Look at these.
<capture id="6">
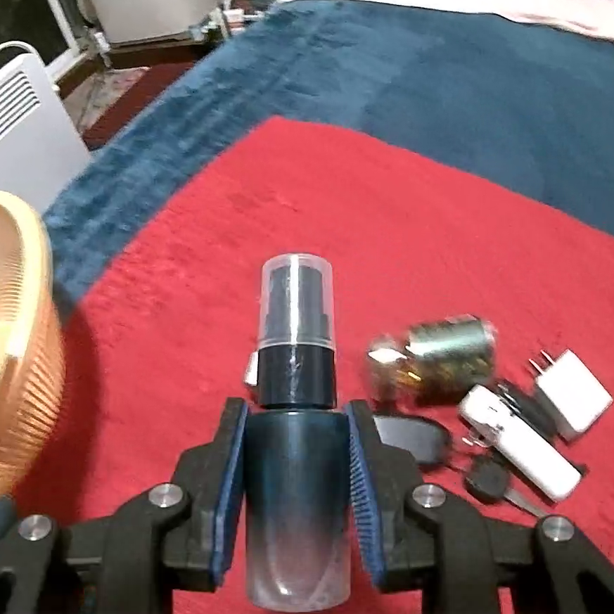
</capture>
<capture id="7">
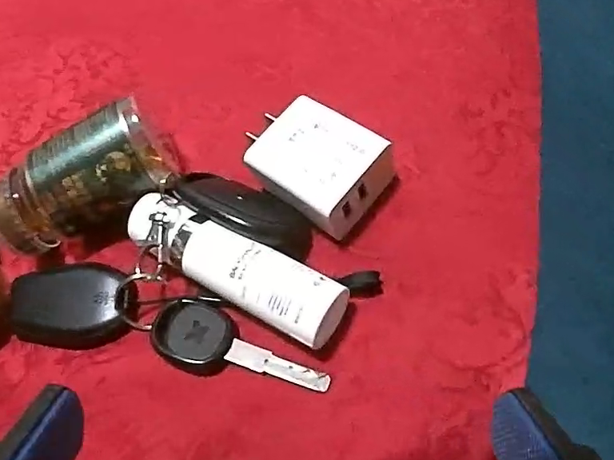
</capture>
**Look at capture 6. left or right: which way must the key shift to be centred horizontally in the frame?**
left

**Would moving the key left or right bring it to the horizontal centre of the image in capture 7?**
right

